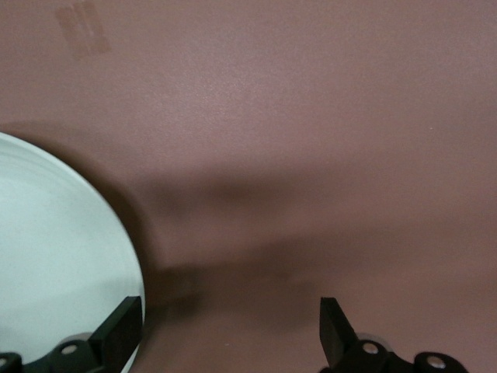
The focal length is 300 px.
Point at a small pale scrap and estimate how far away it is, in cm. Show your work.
Location: (78, 19)
Edges: (64, 37), (100, 23)
Apparent size = √((100 − 64)² + (37 − 23)²) = 39 px
Real size ≈ 2.2 cm
Distance = focal length × real size ÷ apparent size = 300 × 2.2 ÷ 39 = 16.9 cm
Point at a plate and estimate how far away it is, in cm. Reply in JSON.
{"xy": [70, 266], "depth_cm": 18.7}
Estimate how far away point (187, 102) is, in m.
0.182
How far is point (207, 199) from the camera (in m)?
0.192
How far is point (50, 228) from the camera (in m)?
0.183
